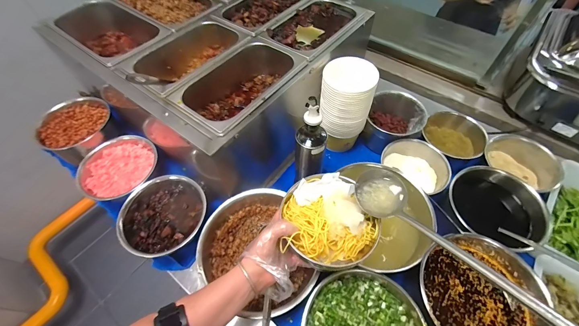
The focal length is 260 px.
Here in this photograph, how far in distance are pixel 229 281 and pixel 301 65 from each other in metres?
0.430

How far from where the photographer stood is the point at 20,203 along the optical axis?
3.595 ft

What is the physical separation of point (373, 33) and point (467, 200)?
794mm

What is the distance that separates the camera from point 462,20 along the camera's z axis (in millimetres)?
1039

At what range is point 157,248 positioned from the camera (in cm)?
54.2

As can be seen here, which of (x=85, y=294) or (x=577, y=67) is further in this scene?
(x=85, y=294)

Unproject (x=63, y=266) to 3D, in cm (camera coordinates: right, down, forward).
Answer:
(-106.2, 48.4, 121.9)

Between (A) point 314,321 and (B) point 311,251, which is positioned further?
(A) point 314,321

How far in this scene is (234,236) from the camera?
21.80 inches

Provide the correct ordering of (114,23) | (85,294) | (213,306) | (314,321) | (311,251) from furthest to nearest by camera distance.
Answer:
(85,294), (114,23), (314,321), (311,251), (213,306)

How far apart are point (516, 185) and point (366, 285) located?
35.1 cm

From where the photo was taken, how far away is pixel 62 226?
114.2 cm

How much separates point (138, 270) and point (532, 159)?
152.5 cm

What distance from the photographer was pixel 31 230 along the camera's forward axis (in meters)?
1.244

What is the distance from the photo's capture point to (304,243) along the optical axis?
15.19 inches

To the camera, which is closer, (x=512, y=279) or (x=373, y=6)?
(x=512, y=279)

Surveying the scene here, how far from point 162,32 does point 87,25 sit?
0.921 feet

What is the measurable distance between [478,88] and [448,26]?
37.9 cm

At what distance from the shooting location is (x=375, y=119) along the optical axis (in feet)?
2.415

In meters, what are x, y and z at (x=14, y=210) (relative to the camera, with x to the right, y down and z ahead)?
(-1.168, 0.202, 1.101)

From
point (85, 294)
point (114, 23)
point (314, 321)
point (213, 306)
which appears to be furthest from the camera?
point (85, 294)

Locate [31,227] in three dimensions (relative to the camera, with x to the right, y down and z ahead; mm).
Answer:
(-1223, 304, 1231)

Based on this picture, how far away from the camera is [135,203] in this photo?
1.946ft
